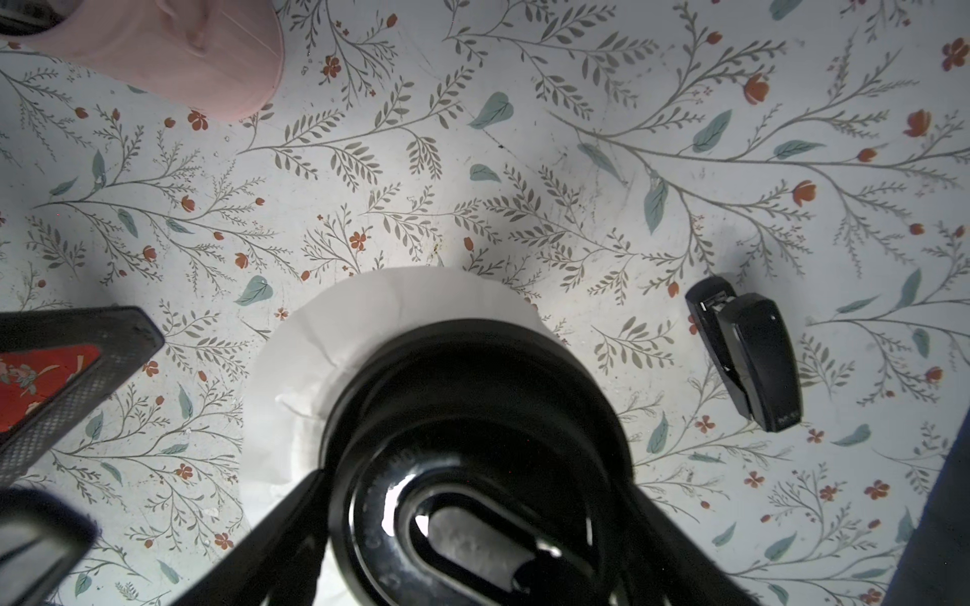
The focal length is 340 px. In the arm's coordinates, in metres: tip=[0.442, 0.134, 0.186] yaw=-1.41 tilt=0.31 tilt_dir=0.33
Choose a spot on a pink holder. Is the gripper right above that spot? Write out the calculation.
Pink holder: pixel (174, 52)
Going straight down, the gripper lands at: (472, 491)
Error right in the picture ≈ -0.159 m
Error up in the picture ≈ 0.152 m
Picture right, in the arm's axes = (cos(yaw), sin(yaw)) = (cos(-1.41), sin(-1.41)) = (0.160, -0.987)
Picture up, in the arm's axes = (-sin(yaw), cos(yaw)) = (0.987, 0.160)
Move = error right × picture right + error up × picture up = -0.159 × (0.160, -0.987) + 0.152 × (0.987, 0.160) = (0.125, 0.181) m
Target = tip + move = (0.442, 0.134) + (0.125, 0.181) = (0.567, 0.315) m
Length of the move = √(0.125² + 0.181²) = 0.220 m
Lined up (within 0.02 m)? 0.220 ≥ 0.02, so no
